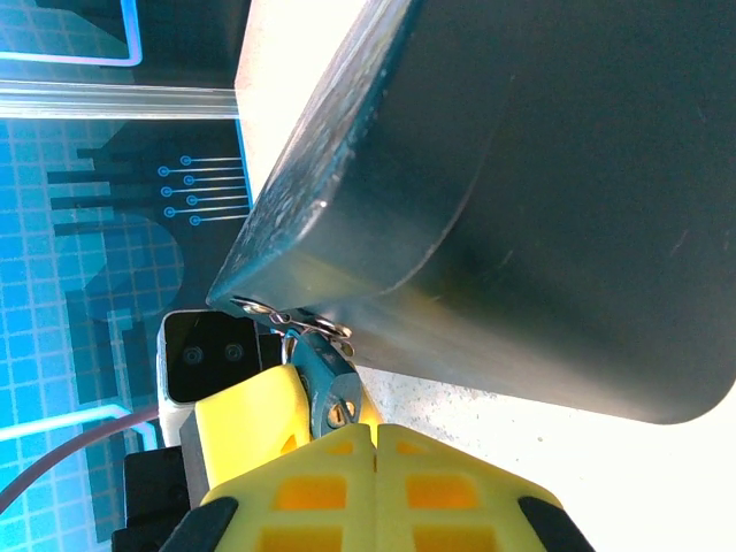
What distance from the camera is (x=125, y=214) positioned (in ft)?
2.428

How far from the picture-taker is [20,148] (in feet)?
2.279

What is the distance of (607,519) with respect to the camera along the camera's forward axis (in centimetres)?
17.7

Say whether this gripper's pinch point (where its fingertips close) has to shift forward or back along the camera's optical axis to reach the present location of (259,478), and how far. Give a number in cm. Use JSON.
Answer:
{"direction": "back", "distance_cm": 2.4}

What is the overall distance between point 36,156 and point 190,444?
76.7 centimetres

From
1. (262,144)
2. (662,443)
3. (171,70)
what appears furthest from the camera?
(171,70)

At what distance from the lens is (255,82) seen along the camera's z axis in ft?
2.030

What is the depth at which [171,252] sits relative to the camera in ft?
2.493

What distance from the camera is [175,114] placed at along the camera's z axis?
2.569 feet

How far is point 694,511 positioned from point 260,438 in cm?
14.1

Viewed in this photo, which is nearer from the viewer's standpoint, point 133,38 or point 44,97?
point 133,38

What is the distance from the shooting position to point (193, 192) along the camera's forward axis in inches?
31.04

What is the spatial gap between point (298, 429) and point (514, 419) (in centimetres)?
13.8

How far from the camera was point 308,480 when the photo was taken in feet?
0.233

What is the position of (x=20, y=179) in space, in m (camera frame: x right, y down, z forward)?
(-0.541, -0.156, 0.689)

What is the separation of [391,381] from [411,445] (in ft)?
0.884

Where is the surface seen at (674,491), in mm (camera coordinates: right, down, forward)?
(103, 71, 150)

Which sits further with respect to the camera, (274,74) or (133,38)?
(133,38)

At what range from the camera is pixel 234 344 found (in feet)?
0.685

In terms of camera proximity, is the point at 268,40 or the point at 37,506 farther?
the point at 37,506

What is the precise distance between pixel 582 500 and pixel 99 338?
72.3 cm

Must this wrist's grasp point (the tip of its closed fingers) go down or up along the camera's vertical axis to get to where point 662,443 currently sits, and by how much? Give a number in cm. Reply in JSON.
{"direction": "down", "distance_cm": 2.1}

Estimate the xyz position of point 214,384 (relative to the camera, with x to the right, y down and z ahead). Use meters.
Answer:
(-0.069, 0.046, 0.198)

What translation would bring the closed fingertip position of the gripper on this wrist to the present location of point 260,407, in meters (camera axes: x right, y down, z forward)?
(-0.032, 0.000, 0.031)

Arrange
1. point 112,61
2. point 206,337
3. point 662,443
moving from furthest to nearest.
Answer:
point 112,61, point 206,337, point 662,443

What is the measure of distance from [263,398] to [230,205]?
2.428ft

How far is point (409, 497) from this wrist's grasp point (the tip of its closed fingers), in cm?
2.6
